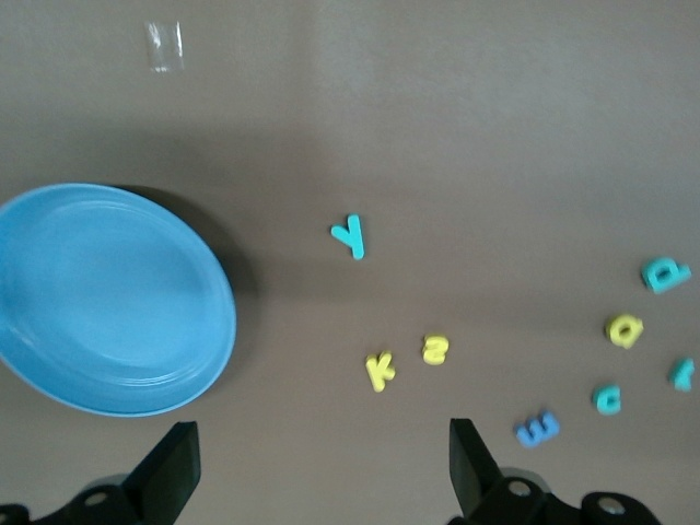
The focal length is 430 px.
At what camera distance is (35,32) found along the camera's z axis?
28.1 cm

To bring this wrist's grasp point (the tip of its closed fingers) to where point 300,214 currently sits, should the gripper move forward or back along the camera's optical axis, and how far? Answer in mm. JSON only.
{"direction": "forward", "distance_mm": 163}

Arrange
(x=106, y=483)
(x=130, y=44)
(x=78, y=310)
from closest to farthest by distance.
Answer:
1. (x=106, y=483)
2. (x=130, y=44)
3. (x=78, y=310)

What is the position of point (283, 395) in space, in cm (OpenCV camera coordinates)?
(-6.4, 11.7, 38.6)

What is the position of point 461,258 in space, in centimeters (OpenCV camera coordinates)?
(8.7, -0.7, 34.1)

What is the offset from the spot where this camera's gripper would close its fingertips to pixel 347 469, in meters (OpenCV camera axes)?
(0.004, 0.138, 0.254)

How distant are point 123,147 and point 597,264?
0.378 m

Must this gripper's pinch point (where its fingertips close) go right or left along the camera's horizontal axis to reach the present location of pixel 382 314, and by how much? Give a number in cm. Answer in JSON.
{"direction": "right", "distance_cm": 3.5}

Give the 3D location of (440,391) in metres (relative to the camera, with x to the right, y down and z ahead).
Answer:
(0.079, 0.113, 0.386)

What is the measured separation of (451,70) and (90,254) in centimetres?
30.5

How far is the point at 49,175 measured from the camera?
1.034 feet

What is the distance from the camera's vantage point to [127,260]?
0.334 meters

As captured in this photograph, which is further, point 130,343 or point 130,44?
point 130,343

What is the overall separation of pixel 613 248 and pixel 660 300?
0.220ft

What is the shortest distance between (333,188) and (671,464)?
1.397ft

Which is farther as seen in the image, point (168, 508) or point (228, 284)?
point (228, 284)

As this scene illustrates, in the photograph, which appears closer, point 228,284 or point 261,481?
point 228,284

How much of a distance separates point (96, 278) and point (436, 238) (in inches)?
10.81

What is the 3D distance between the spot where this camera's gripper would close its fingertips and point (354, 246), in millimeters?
184

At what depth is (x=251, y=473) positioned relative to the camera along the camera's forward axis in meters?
0.418

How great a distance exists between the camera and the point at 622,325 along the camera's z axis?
36.3 centimetres

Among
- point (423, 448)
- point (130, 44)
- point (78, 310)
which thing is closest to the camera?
point (130, 44)

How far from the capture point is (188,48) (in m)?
0.285

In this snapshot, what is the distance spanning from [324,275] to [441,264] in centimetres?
9.5

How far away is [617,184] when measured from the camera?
32.0cm

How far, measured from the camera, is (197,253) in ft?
1.079

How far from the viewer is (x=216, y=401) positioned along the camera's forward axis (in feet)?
1.275
